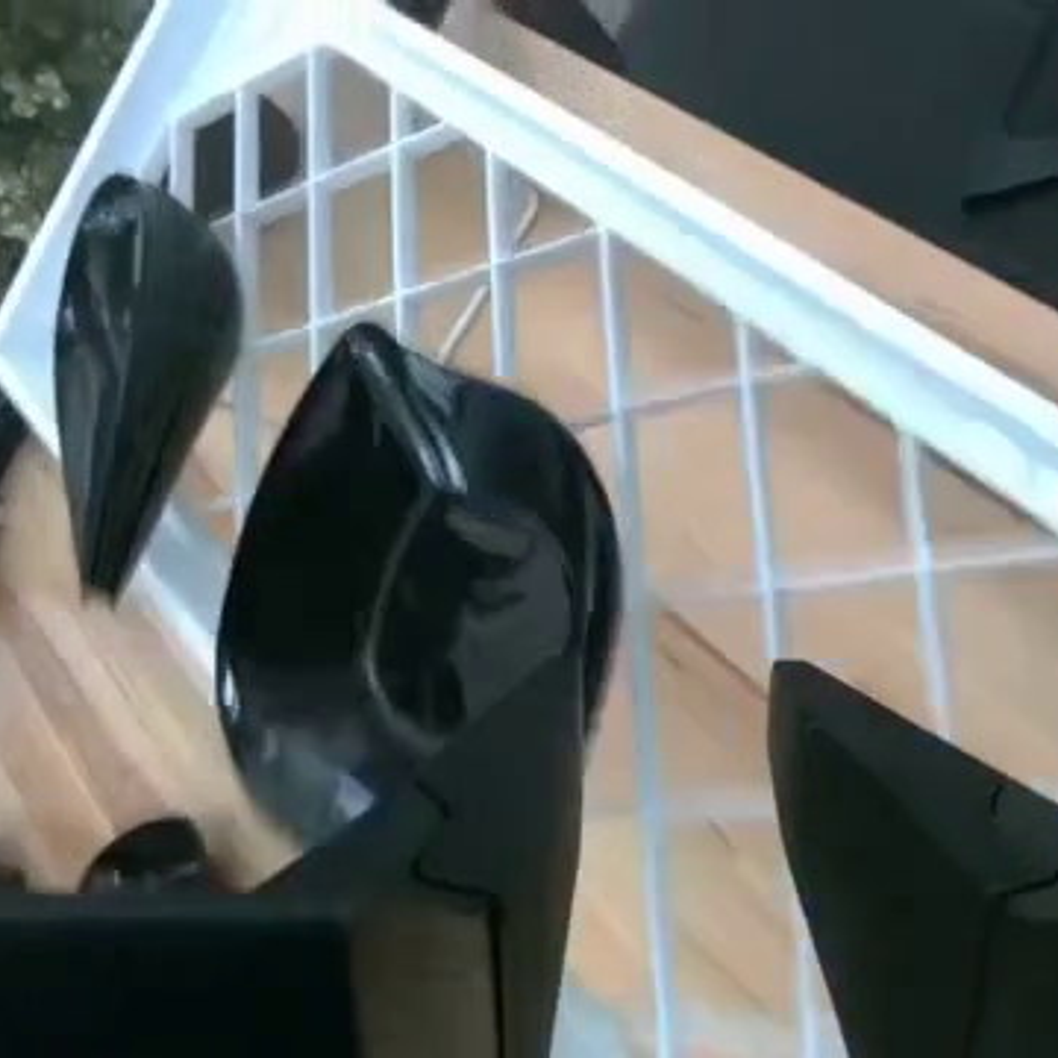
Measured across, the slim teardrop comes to 1.5 inches.
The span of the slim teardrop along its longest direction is 3.6 inches.
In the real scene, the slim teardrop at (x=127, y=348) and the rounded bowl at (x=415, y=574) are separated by 3.6 inches, point to point.
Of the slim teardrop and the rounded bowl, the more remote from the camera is the slim teardrop.
